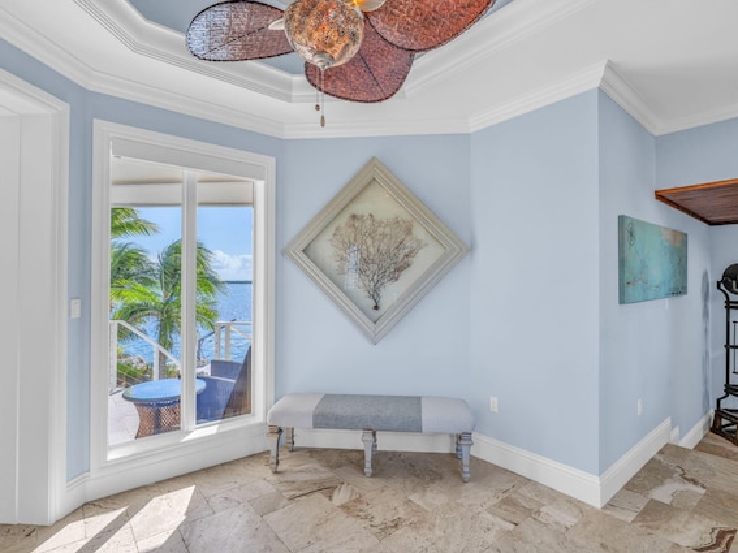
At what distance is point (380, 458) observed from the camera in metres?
2.88

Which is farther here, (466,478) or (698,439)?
(698,439)

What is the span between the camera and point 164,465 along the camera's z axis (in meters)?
2.60

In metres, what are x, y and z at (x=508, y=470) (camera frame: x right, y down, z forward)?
(0.96, 1.33, 2.68)

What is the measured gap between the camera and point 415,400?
285cm

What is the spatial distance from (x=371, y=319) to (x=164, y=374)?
1514 millimetres

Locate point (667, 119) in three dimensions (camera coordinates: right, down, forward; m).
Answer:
(2.21, -1.17, 2.87)

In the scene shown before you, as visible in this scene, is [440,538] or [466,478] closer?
[440,538]

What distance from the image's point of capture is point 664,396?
9.86ft

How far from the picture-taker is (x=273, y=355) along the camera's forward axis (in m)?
3.03

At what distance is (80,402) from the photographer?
2294 mm

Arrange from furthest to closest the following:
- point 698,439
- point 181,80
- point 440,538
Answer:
1. point 698,439
2. point 181,80
3. point 440,538

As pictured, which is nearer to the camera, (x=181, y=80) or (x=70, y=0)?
(x=70, y=0)

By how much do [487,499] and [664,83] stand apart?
2.78 meters

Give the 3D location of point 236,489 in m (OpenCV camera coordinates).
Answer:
(-0.83, 1.34, 2.49)

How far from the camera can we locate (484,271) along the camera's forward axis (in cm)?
287

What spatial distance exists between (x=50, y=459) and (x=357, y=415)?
169cm

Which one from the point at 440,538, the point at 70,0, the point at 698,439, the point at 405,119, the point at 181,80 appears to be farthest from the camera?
the point at 698,439

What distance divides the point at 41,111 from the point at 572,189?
297cm

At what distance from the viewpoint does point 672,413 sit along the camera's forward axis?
124 inches

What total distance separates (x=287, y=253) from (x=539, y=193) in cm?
185

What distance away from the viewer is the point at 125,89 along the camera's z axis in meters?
2.39

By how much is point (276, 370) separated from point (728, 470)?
3.28m
